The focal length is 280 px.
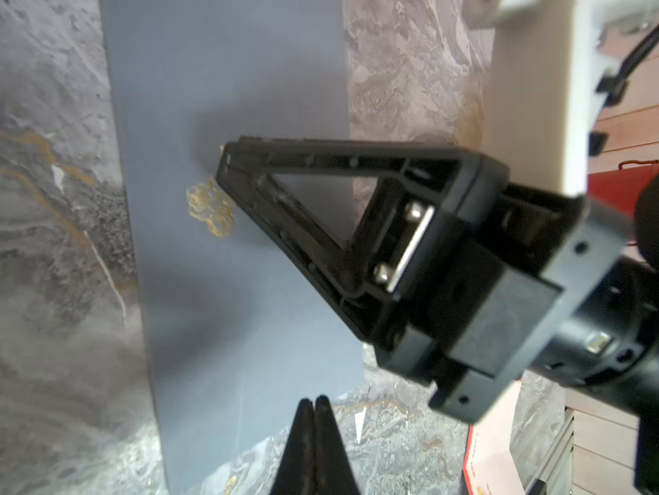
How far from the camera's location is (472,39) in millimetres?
254

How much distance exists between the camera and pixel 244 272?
12.1 cm

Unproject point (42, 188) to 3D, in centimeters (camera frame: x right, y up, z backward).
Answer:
(-8.6, 1.7, -8.0)

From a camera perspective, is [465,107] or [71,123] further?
[465,107]

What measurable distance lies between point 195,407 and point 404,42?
0.760 feet

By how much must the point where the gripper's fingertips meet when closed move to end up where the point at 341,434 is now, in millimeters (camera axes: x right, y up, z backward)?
(11, -51, -67)

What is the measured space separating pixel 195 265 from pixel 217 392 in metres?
0.052

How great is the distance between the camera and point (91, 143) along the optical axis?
8.7 cm

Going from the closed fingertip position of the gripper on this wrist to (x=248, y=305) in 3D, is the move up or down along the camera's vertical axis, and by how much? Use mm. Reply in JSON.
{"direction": "up", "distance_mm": 28}

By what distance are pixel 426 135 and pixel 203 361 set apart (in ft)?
0.653

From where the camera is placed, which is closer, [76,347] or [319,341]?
[76,347]

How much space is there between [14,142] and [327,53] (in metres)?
0.134

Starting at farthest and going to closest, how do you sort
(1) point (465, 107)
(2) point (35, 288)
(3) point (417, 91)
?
1. (1) point (465, 107)
2. (3) point (417, 91)
3. (2) point (35, 288)

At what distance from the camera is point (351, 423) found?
0.547 feet

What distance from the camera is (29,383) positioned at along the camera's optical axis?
0.256 feet

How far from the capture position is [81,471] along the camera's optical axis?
0.086 metres

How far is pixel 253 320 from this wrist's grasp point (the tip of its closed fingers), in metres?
0.048

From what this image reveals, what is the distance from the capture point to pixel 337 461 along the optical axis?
0.066m

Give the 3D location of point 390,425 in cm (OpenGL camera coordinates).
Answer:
(4.2, -11.5, -19.0)

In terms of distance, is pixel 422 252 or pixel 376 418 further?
pixel 376 418

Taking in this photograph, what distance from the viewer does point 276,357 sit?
0.132 m

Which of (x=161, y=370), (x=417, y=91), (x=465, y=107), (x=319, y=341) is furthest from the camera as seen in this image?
(x=465, y=107)

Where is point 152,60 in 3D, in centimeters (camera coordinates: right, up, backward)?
(-6.4, 6.3, -9.8)

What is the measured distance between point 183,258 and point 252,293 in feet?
0.106

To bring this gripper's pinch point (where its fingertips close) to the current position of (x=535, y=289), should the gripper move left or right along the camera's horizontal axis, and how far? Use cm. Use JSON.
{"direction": "right", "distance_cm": 5.0}

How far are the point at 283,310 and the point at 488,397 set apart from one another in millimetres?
89

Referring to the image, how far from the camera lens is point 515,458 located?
0.356 meters
